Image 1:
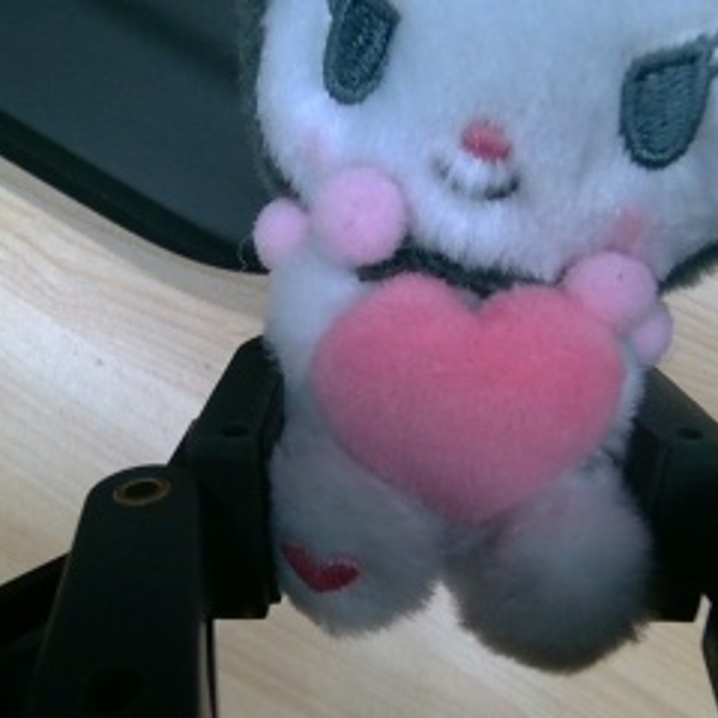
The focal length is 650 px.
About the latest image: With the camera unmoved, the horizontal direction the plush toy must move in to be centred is left.
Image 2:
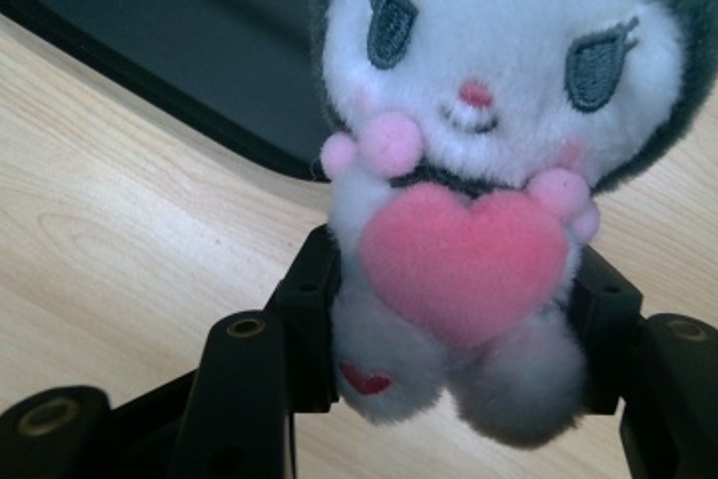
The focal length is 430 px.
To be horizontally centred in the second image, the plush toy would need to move left.
